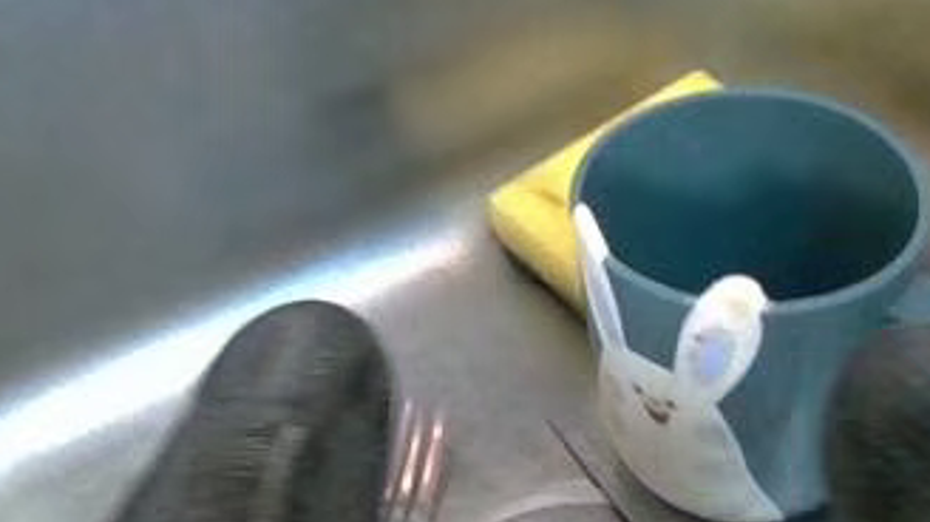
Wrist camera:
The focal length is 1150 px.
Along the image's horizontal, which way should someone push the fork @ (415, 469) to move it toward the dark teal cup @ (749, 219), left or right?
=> right
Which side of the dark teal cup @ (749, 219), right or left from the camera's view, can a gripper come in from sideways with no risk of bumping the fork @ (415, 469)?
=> right
